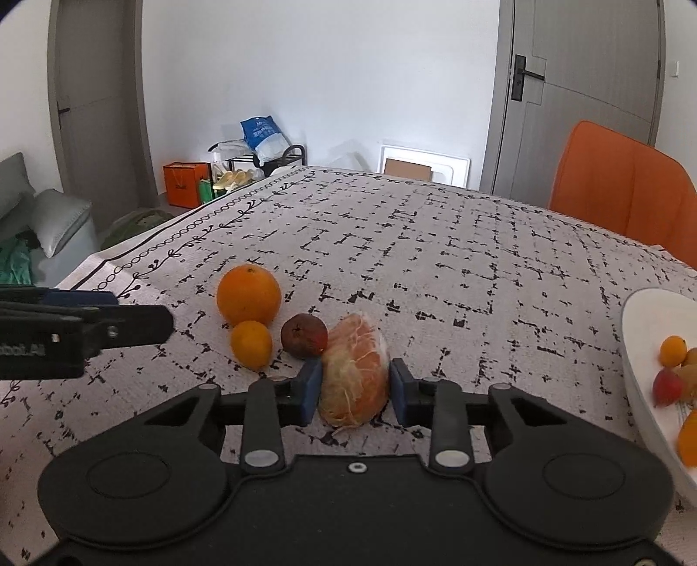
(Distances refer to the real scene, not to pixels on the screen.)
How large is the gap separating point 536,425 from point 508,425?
1.3 cm

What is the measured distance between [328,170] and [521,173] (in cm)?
131.4

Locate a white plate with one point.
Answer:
(640, 348)

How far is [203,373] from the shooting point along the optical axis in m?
0.17

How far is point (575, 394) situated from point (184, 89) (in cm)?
265.9

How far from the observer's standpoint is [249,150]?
1.74 meters

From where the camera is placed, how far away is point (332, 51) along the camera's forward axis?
141.2cm

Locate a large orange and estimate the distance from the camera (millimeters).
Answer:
(248, 294), 182 millimeters

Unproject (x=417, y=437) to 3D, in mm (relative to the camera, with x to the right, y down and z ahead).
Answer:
(28, 71, 140)

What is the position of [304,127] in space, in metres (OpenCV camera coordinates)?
(-0.310, -0.940, 1.732)

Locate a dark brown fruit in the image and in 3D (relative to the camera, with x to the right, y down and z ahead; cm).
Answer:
(303, 335), at (-2.9, 2.6, 17.2)

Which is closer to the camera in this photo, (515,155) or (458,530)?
(458,530)

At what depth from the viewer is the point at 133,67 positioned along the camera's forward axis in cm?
158.0

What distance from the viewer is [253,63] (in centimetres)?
158.4

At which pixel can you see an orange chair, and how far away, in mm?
[618,196], 523 mm

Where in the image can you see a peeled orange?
(355,370)

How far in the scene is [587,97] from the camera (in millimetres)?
1049

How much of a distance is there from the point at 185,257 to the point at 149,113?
263.7cm

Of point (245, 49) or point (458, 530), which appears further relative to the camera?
point (245, 49)

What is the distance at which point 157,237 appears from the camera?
29.7 centimetres

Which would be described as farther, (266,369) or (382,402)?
(266,369)

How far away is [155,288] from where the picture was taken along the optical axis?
0.723 feet
